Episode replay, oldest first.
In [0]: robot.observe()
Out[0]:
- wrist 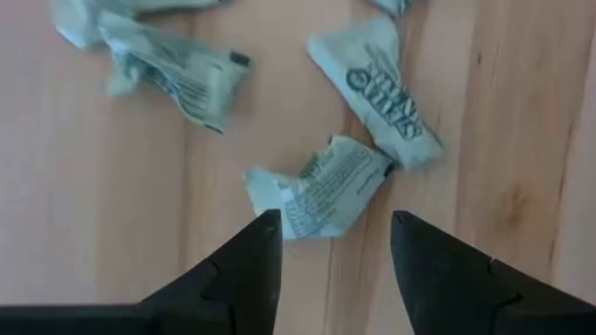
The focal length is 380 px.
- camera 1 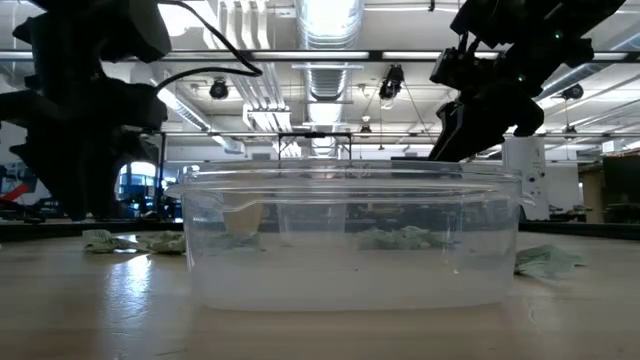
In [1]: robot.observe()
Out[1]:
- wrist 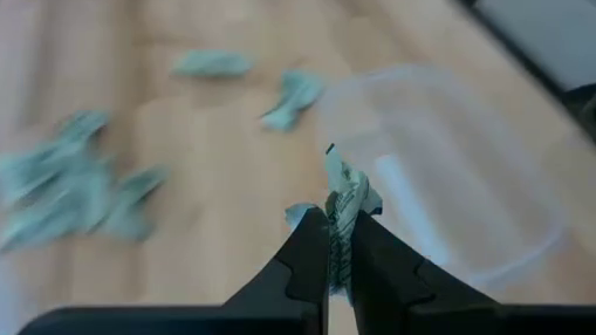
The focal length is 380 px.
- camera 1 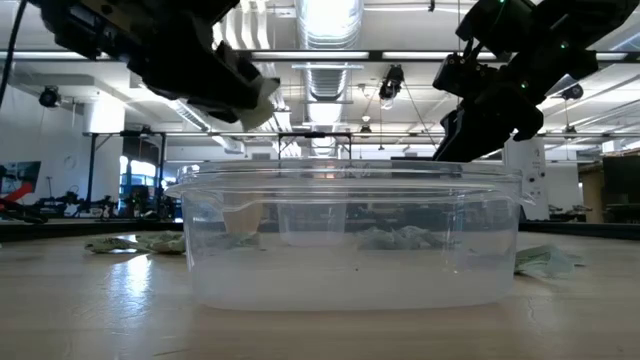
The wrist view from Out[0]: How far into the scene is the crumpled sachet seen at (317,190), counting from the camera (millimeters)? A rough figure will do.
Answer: Maybe 128 mm.
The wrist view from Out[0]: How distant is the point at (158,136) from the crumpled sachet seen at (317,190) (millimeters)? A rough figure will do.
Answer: The distance is about 59 mm.
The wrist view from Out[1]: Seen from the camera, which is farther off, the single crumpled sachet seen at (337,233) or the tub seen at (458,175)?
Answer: I'd go with the tub.
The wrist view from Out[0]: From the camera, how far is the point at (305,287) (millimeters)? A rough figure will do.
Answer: Roughly 143 mm.
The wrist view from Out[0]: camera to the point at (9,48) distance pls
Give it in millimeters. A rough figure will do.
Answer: It's 130 mm away.
